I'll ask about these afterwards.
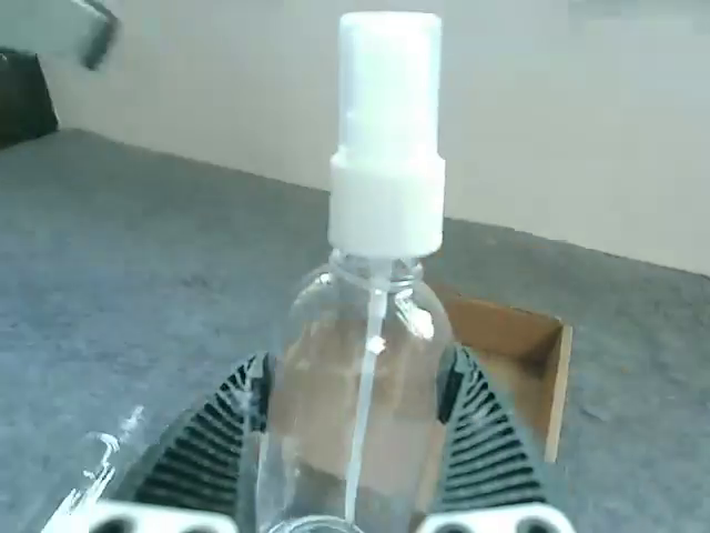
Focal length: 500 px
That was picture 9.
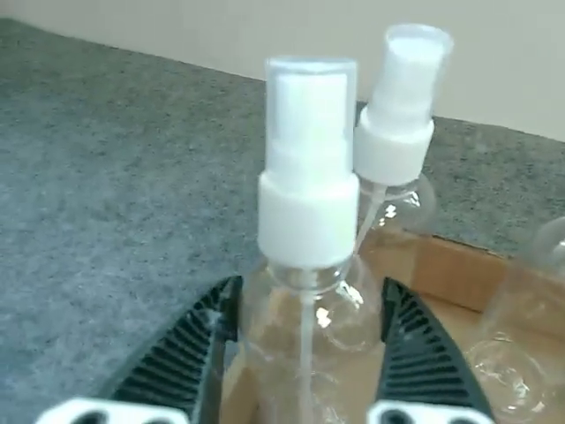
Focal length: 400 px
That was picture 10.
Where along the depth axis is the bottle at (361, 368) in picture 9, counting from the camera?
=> 9.6 cm
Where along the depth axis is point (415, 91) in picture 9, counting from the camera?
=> 7.9 cm
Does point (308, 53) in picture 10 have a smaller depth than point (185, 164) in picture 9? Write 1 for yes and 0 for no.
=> 1
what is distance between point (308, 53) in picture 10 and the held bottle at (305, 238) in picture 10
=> 28.5 cm
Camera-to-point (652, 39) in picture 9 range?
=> 37.3 cm
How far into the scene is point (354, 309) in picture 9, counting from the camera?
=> 9.8 cm
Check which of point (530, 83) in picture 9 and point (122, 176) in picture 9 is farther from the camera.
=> point (122, 176) in picture 9
